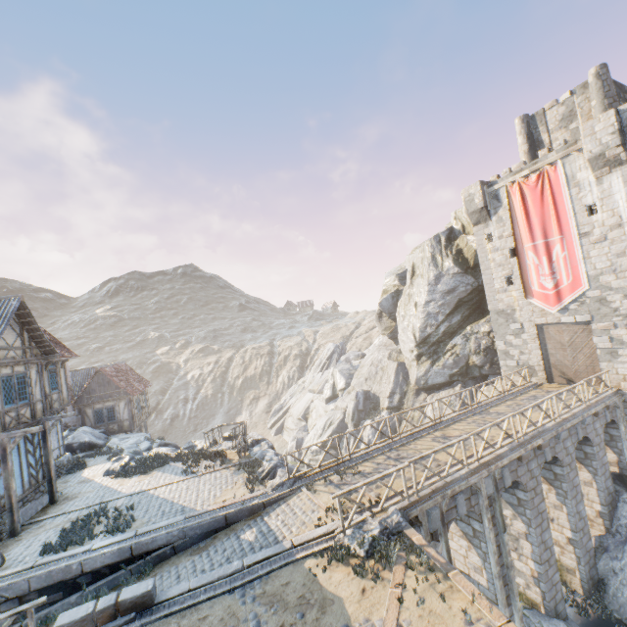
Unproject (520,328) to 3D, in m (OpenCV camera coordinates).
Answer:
(14.43, 1.06, 21.83)

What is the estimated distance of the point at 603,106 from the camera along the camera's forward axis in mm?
20109

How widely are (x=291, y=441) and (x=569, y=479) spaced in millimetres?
30781

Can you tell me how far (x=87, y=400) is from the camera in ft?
88.0

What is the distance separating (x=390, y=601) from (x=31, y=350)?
18.5m

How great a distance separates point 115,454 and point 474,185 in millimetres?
31343

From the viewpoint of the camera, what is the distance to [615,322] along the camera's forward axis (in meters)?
17.3

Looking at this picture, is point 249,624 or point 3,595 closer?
point 249,624

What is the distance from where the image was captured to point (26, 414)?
1462cm

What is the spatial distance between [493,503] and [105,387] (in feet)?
96.2

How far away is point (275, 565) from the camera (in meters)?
8.54

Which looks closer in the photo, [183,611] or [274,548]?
[183,611]

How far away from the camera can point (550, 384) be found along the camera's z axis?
20531 millimetres

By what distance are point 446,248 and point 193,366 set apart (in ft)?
190

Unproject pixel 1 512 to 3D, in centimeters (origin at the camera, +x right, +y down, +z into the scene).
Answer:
(-1255, 802, 1261)

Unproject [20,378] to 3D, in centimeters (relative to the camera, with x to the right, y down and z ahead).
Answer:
(-1361, 302, 1455)

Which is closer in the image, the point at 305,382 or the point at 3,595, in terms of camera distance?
the point at 3,595

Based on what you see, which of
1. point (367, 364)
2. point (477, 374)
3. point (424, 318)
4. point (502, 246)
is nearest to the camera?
point (502, 246)

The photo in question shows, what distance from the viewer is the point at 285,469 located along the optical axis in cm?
1419

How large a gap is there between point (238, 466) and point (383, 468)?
24.4ft

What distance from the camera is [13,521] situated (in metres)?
12.6

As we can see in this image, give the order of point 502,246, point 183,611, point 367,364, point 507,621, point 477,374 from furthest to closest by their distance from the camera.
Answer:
point 367,364
point 477,374
point 502,246
point 183,611
point 507,621

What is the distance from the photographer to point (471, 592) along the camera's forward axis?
6.72 meters
